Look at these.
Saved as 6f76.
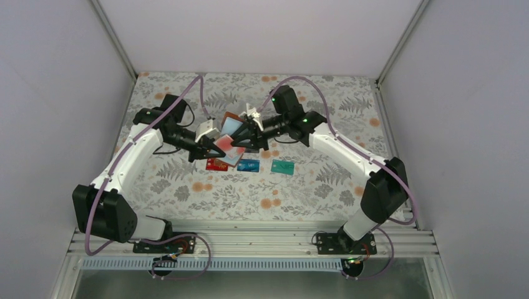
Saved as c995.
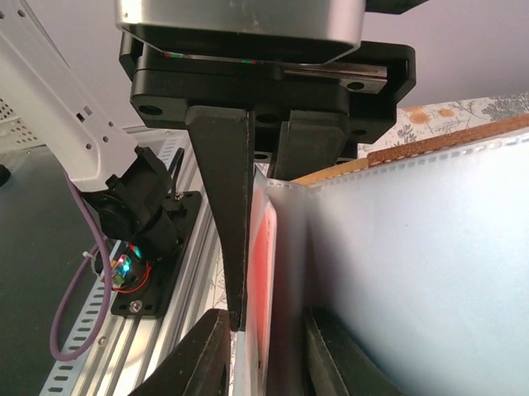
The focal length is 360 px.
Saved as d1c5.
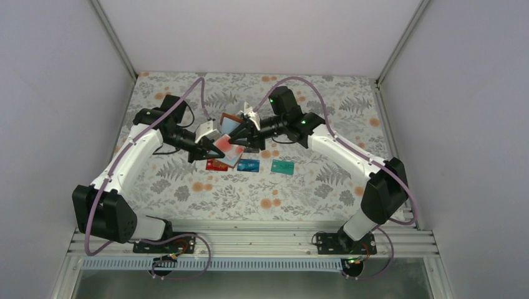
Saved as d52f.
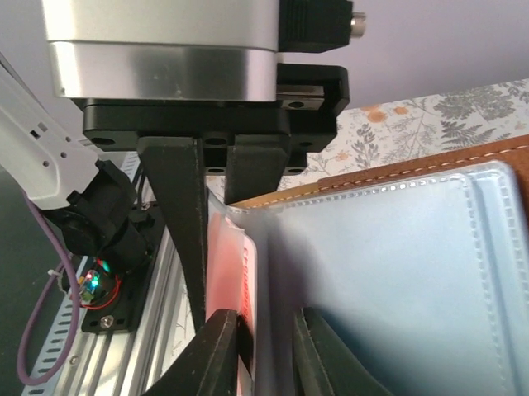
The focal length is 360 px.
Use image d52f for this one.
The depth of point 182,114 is five inches.
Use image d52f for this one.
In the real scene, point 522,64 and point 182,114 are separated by twenty-six inches, point to point.
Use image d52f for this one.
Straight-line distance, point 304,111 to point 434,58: twenty-one inches.
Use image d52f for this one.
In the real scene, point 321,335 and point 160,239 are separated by seventeen inches, point to point.
